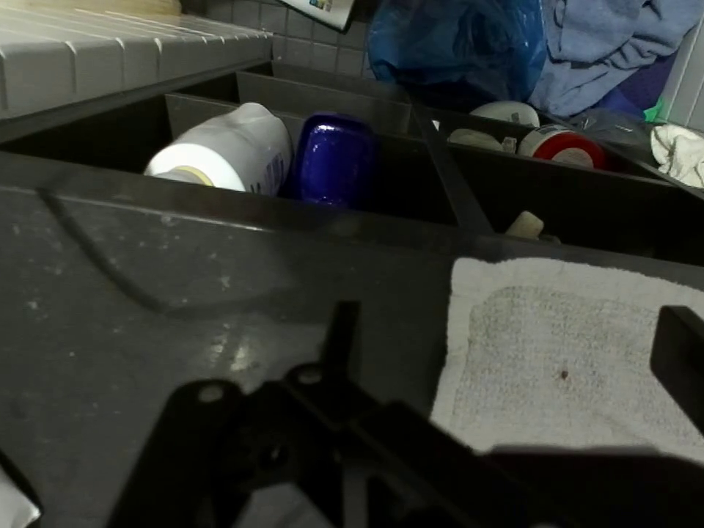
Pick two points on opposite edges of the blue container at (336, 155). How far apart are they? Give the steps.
True size ≈ 7.1 cm
Edges: (297, 152), (373, 168)
Apparent size = √((373 − 297)² + (168 − 152)²) = 78 px
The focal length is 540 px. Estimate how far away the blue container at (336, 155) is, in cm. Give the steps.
Distance from the camera = focal length × true size ÷ apparent size = 540 × 7.1 ÷ 78 = 49.2 cm
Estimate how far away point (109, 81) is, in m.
0.419
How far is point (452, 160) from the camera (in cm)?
45.3
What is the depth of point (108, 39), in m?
0.418
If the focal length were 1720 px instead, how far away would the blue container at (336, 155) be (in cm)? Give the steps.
Distance from the camera = focal length × true size ÷ apparent size = 1720 × 7.1 ÷ 78 = 156.6 cm
